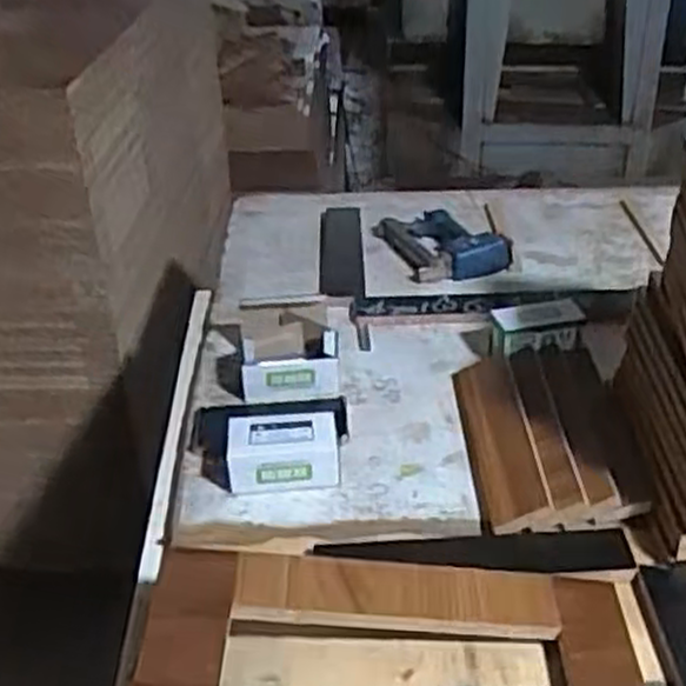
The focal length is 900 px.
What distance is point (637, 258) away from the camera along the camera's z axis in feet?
4.577

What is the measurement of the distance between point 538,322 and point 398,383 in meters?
0.191

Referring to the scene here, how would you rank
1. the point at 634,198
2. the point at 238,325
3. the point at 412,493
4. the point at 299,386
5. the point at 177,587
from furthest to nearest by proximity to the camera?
the point at 634,198, the point at 238,325, the point at 299,386, the point at 412,493, the point at 177,587

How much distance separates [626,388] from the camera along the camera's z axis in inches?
39.71

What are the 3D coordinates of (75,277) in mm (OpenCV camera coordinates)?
(-427, -106, 1504)

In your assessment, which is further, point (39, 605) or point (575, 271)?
point (39, 605)

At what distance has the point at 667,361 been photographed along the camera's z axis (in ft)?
3.051

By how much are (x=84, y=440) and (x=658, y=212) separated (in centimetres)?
114.5

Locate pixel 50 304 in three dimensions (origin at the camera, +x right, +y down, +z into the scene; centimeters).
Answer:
(-48.0, -6.3, 154.3)

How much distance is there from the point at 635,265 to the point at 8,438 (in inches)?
46.00

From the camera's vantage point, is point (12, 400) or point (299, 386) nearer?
point (299, 386)

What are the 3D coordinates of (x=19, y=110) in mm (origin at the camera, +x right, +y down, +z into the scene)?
(-477, -345, 1400)

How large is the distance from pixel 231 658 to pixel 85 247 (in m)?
0.875

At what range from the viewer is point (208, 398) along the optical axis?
3.511ft

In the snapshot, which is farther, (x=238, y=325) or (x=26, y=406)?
(x=26, y=406)

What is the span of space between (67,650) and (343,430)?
125.6 cm

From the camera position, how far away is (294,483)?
929mm

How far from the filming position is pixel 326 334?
43.91 inches

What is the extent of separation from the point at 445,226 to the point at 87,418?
2.458 ft

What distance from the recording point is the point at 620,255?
1400 mm

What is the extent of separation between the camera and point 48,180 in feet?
4.595

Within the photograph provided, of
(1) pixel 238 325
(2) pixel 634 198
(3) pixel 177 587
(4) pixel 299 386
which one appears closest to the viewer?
(3) pixel 177 587

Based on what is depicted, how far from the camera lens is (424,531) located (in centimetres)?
88.0
